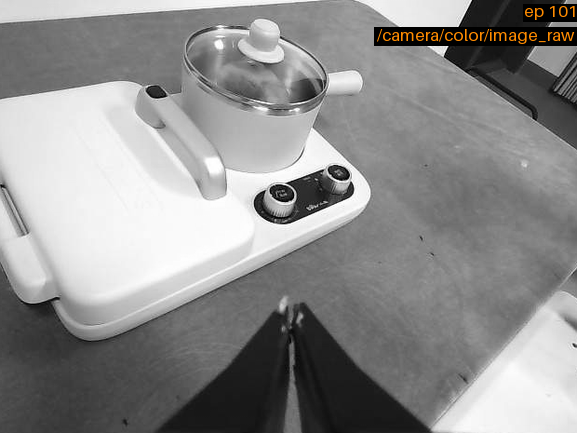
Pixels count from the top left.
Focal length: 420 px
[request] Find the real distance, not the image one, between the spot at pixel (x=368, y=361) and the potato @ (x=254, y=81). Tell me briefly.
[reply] It comes to 31.1 centimeters.
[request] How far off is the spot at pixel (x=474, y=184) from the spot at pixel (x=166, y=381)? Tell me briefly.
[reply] Close to 53.7 centimeters.
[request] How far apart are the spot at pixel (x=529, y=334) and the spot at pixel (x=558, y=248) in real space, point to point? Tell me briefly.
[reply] Around 18.8 centimeters, point to point.
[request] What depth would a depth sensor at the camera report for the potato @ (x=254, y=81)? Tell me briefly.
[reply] 44.9 centimeters.
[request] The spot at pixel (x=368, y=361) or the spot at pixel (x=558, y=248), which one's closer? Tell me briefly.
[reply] The closer one is the spot at pixel (x=368, y=361).
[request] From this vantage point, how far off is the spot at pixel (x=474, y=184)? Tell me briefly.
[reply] Somewhere near 66.7 centimeters.
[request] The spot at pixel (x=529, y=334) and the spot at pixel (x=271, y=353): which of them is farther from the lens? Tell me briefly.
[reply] The spot at pixel (x=529, y=334) is further away.
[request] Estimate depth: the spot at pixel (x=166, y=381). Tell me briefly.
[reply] 35.8 centimeters.
